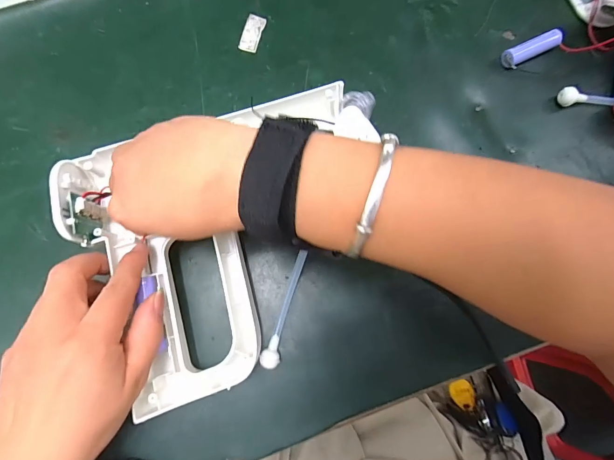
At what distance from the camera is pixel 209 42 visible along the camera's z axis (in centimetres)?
29.7

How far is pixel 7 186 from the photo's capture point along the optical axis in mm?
273

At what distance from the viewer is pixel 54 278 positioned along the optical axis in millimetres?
198

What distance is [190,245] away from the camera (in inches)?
10.38

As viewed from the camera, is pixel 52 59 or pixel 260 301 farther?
pixel 52 59

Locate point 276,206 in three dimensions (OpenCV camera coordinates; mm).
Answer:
(-14, -10, 153)

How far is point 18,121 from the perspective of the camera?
28.7 centimetres

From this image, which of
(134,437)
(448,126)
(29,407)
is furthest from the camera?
(448,126)

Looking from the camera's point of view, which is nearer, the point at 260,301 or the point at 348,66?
the point at 260,301

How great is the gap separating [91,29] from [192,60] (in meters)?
0.094

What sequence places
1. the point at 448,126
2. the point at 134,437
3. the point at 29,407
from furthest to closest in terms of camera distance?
the point at 448,126, the point at 134,437, the point at 29,407

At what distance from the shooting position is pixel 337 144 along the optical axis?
0.160m

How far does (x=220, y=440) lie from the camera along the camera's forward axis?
9.34 inches

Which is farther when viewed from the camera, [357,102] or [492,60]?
[492,60]

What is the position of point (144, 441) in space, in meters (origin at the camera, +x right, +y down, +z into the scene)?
(-0.112, 0.145, 0.237)

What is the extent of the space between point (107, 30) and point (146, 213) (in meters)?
0.223

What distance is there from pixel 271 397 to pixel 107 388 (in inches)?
4.12

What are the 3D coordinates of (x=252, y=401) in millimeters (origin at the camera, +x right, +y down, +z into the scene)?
(-38, 120, 241)

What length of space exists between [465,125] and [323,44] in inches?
5.44

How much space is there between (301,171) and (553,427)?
441 millimetres

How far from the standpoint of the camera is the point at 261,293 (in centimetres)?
25.8

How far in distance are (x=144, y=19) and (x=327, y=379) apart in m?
0.334

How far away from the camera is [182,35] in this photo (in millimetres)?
298
